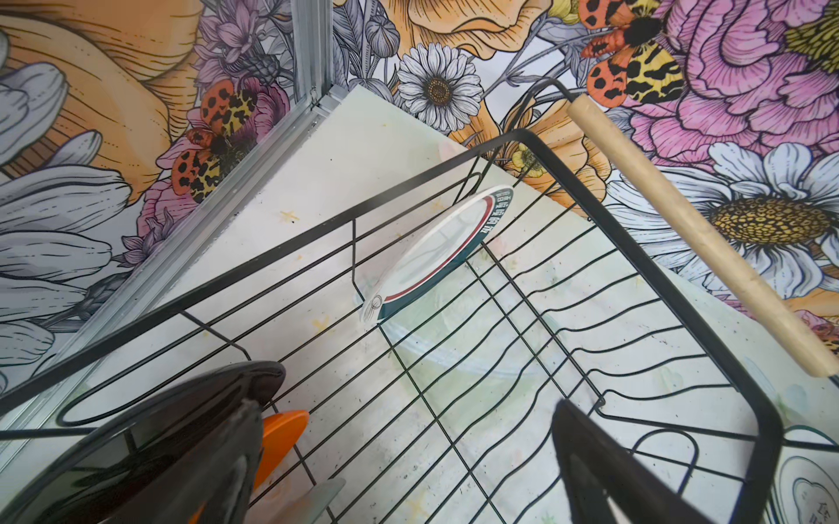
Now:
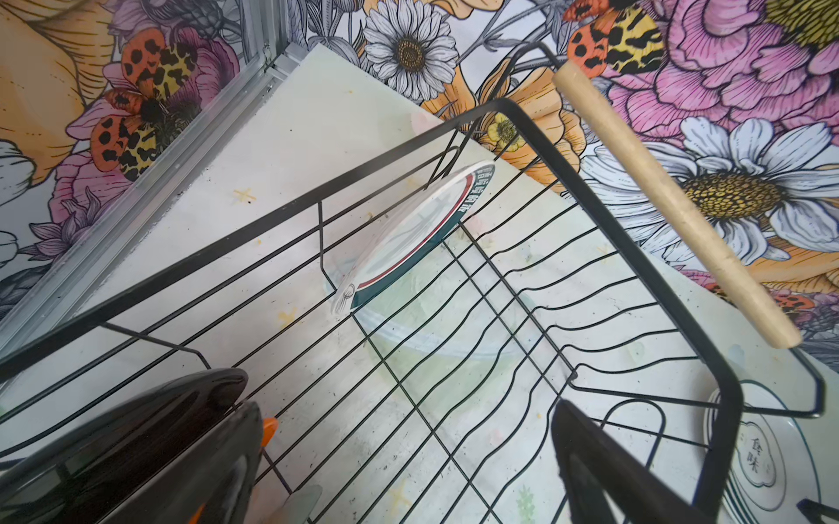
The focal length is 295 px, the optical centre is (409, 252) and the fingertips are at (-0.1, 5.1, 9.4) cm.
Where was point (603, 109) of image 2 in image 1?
[615, 137]
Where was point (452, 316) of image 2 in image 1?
[474, 333]
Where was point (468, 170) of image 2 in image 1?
[485, 193]
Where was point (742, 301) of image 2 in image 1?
[771, 325]
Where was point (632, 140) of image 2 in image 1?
[645, 165]
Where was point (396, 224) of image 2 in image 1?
[420, 240]
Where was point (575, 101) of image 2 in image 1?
[589, 130]
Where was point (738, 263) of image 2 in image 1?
[764, 286]
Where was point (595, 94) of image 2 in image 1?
[607, 124]
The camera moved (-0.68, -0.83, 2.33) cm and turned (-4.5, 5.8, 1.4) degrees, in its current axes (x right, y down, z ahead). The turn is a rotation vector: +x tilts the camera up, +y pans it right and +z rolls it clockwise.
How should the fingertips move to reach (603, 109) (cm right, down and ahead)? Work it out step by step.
Match in image 1: (615, 137)
Lens distortion: small
Corrected for the turn = (615, 137) rotated by (4.5, -5.8, -1.4) degrees = (576, 113)
Disparity in x = 576 - 603 = -27 px
Pixels from centre = 576 - 409 = 167 px
Depth = (focal length × move right - pixels from centre × move ahead) / disparity = (295 × (-0.68) - 167 × 2.33) / (-27) = (-200.6 - 389.11) / (-27) = -589.71 / (-27) = 21.8 cm
Right of the camera ≈ 14.4 cm
Down from the camera ≈ -9.9 cm
From the fingertips = (right, down, depth) - fingertips = (14.4, -9.9, 21.8) - (-0.1, 5.1, 9.4) = (14.5, -15.0, 12.4) cm
Would closing now pinch that exact spot? no
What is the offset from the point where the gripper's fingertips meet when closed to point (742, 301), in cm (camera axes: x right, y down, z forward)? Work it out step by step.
Match in image 1: (771, 325)
Lens distortion: small
Corrected for the turn = (771, 325) rotated by (4.5, -5.8, -1.4) degrees = (701, 287)
Disparity in x = 701 - 742 = -41 px
Pixels from centre = 701 - 409 = 292 px
Depth = (focal length × move right - pixels from centre × move ahead) / disparity = (295 × (-0.68) - 292 × 2.33) / (-41) = (-200.6 - 680.36) / (-41) = -880.96 / (-41) = 21.5 cm
Right of the camera ≈ 24.4 cm
Down from the camera ≈ 3.3 cm
From the fingertips = (right, down, depth) - fingertips = (24.4, 3.3, 21.5) - (-0.1, 5.1, 9.4) = (24.5, -1.8, 12.1) cm
Would closing now pinch that exact spot? no
